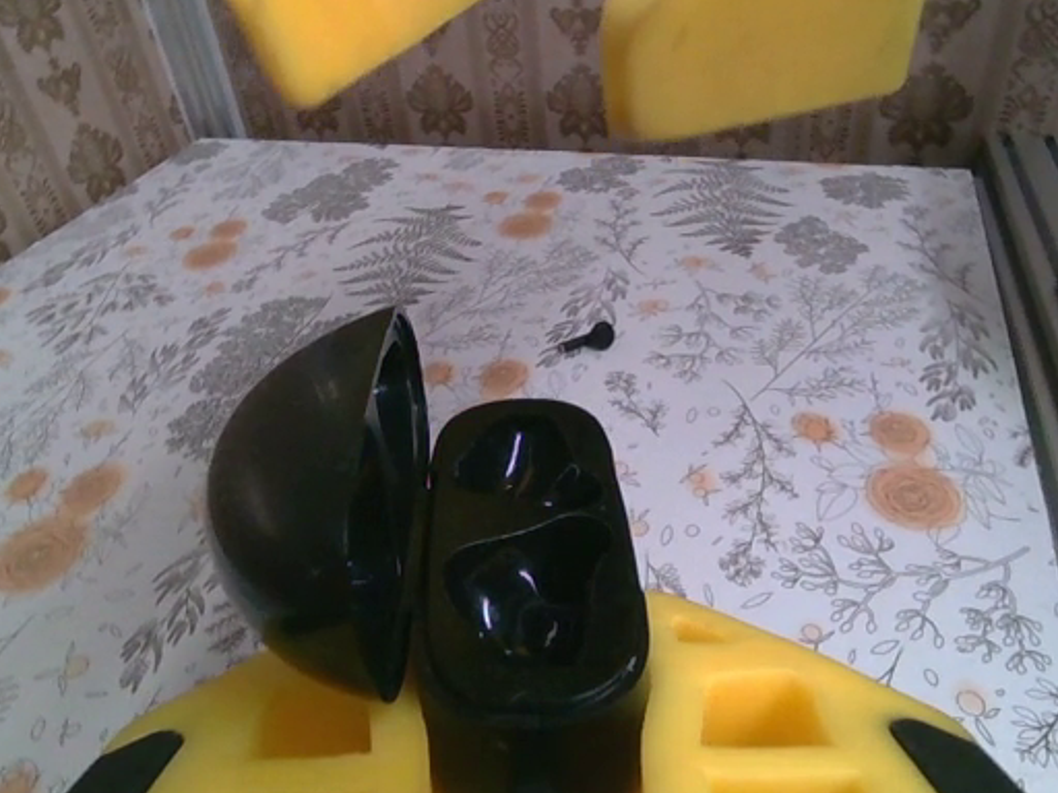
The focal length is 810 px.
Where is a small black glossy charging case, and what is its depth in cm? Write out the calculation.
Position in the image: (474, 558)
Opposite edges: (263, 380), (641, 722)
Size in the image = sqrt((641 - 263)^2 + (722 - 380)^2) = 510 px
Actual size: about 4.5 cm
Depth = focal length * actual size / size in the image = 810 * 4.5 / 510 = 7.1 cm
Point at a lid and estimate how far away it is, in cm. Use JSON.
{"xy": [317, 469], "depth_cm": 6.5}
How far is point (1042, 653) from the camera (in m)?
0.29
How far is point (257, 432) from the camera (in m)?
0.07
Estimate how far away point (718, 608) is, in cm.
31.5
